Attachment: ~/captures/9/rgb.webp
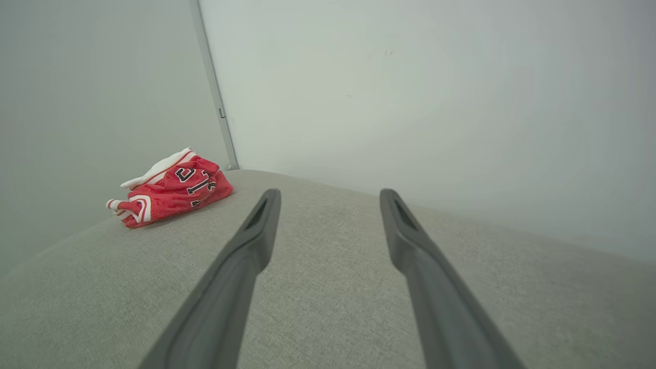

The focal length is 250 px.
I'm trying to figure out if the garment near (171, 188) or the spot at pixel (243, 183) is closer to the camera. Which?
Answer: garment near (171, 188)
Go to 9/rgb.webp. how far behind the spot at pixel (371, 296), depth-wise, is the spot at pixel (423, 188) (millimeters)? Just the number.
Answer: 352
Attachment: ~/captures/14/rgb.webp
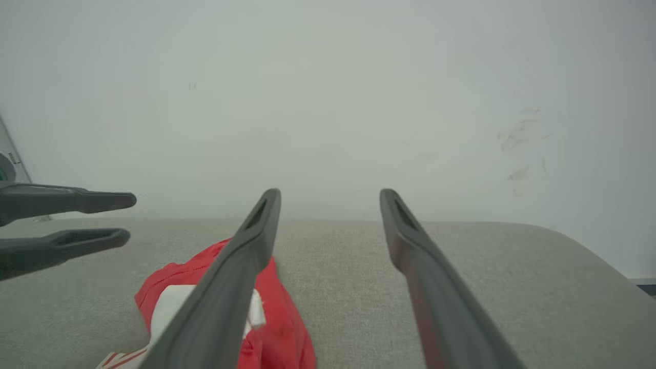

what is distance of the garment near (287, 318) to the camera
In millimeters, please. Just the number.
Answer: 212
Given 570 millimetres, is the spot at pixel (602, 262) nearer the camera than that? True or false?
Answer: True
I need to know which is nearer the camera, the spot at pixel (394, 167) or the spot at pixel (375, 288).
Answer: spot at pixel (375, 288)
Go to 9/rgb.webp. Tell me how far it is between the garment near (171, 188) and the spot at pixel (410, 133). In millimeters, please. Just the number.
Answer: 498
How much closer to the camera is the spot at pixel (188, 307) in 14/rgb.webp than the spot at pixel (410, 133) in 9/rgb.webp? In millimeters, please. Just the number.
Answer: 516
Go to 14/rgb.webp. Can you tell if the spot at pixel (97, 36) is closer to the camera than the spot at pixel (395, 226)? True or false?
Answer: False
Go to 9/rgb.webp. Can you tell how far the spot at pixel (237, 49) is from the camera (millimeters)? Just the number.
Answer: 797
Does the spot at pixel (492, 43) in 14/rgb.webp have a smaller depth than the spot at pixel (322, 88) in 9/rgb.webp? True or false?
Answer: True
